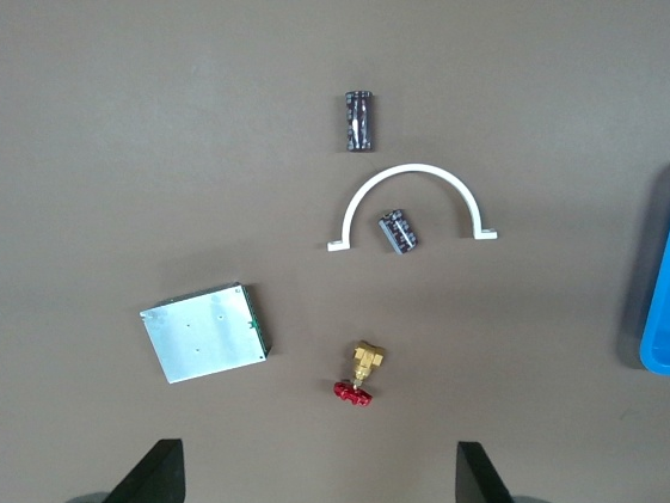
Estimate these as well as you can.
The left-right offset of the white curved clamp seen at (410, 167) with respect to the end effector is 79 mm right.
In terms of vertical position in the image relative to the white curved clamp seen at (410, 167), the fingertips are further down.
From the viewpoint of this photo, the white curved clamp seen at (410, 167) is 522 mm away.
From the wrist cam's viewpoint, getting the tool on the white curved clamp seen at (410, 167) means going up.
